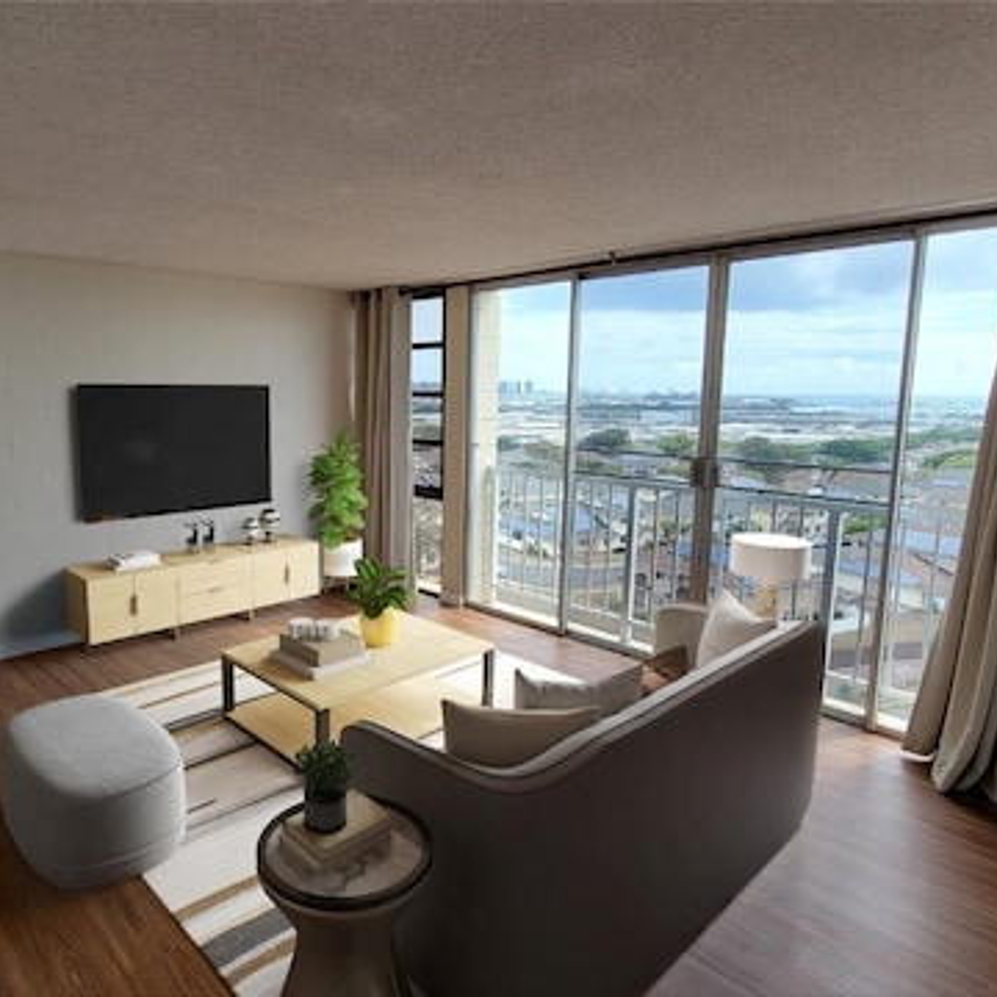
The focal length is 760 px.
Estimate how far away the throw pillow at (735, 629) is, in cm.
265.4
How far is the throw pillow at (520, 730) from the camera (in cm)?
189.6
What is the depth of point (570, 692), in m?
2.198
